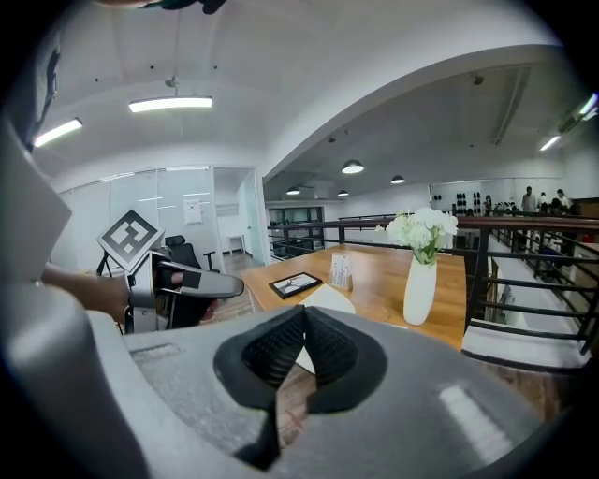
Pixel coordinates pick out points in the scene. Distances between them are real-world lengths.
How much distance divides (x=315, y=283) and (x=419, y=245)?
1.503 ft

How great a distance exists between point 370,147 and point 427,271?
4.658 metres

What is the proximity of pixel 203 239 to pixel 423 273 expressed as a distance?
3194mm

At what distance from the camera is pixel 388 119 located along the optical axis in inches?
92.95

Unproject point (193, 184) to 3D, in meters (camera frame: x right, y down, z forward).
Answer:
(-2.210, -1.050, 2.375)

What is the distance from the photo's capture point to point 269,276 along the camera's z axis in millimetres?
760

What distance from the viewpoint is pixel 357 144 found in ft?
11.558

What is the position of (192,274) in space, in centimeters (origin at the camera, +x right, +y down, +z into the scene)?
(-12.7, 4.4, 13.7)

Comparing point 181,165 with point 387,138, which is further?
point 387,138

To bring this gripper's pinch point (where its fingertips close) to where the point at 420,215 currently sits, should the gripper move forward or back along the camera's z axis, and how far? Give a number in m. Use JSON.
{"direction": "forward", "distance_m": 0.145}

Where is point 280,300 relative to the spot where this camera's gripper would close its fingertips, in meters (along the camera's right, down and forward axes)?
(-0.076, 0.191, 0.400)

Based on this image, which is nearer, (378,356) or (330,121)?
(378,356)

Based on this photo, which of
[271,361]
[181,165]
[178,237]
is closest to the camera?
[271,361]

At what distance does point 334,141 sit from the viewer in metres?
3.394

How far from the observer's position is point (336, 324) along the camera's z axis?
7.5 centimetres

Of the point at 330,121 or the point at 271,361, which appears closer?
the point at 271,361

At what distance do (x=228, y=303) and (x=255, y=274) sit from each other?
152.1 centimetres

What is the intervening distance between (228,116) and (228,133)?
1.420 ft

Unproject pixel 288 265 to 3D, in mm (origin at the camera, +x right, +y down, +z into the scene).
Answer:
(-88, 190, 921)

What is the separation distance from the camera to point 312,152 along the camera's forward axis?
3.880 m

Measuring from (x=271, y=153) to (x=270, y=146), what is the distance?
23.2 centimetres

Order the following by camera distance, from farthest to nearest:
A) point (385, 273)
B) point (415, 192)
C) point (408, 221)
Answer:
point (415, 192) → point (385, 273) → point (408, 221)

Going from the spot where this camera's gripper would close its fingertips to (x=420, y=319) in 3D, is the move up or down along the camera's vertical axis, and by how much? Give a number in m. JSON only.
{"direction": "down", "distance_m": 0.166}

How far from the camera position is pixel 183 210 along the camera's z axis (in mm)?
2300

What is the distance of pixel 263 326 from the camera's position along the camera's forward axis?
0.228 feet

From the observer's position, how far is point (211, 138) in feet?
7.837

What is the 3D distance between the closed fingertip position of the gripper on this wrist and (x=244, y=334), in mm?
51
